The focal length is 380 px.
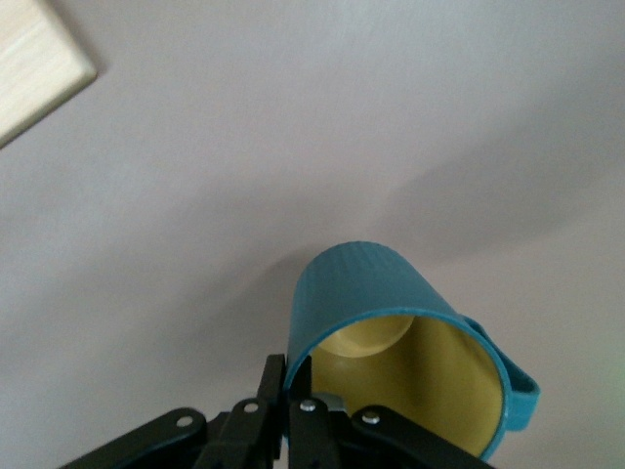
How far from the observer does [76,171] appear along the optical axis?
30.1cm

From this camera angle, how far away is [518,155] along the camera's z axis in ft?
0.974

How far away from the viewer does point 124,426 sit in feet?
1.257

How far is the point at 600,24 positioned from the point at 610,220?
0.498 ft

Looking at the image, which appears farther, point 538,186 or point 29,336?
point 29,336

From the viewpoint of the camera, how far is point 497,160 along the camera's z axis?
0.979 feet

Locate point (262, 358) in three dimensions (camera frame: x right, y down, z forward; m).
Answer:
(-0.050, 0.116, 0.359)

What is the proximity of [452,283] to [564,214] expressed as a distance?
0.353 ft

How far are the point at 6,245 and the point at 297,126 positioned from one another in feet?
0.884

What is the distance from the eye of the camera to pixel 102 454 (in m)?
0.095

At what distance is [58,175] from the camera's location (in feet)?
0.991

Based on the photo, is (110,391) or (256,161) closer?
(256,161)

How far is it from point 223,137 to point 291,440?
245mm

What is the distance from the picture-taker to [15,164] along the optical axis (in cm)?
29.9

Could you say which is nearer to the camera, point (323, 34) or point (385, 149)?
point (323, 34)

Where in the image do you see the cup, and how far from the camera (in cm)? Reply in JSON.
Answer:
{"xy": [391, 343], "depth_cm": 22.5}

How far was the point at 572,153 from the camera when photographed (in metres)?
0.296

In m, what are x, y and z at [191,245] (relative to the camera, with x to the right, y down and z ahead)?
(-0.105, 0.008, 0.322)
